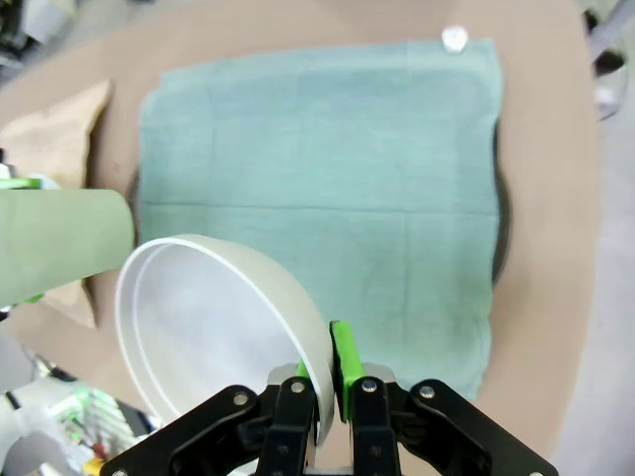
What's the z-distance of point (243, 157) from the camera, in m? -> Somewhere near 0.389 meters.
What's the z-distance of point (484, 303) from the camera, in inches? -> Depth: 11.8 inches.
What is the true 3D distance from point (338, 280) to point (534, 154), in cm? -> It's about 23.0 centimeters.
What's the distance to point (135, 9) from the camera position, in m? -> Point (135, 9) sits about 1.524 meters away.
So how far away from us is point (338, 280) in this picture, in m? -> Maybe 0.364 meters.
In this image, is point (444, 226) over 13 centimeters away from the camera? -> yes
